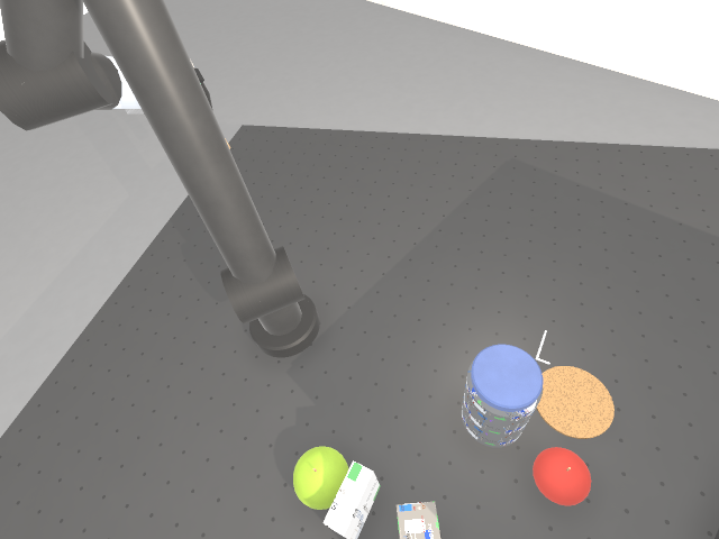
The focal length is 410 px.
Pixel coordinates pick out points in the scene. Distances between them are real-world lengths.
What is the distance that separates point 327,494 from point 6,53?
61.2 cm

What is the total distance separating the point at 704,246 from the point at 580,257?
0.687ft

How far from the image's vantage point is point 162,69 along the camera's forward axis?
0.406 meters

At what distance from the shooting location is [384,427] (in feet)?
1.962

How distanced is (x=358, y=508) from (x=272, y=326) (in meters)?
0.296

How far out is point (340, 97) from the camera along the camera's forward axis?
2558 mm

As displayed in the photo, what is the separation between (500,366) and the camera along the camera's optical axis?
0.476 meters

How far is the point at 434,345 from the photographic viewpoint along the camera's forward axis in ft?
2.193

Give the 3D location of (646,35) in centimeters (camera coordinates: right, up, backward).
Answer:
(148.8, 121.4, -211.2)

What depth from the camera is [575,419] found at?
566 millimetres

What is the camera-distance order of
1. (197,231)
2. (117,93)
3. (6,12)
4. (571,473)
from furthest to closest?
(197,231) > (117,93) > (571,473) > (6,12)

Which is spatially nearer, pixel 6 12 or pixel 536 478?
pixel 6 12

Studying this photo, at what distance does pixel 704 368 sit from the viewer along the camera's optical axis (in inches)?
23.15

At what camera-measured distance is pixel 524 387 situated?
0.457 meters

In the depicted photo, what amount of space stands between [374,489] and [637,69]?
266.5 centimetres

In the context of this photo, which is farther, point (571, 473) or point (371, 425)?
point (371, 425)

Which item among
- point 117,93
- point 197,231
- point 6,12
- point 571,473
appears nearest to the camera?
point 6,12

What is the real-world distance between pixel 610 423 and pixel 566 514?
0.450 feet

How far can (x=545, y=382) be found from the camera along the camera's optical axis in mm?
603

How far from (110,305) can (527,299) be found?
0.795m

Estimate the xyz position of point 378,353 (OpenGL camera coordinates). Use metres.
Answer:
(0.031, -0.138, -0.673)

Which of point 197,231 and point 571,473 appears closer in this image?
point 571,473

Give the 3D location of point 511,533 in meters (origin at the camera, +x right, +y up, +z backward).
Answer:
(0.186, -0.324, -0.499)
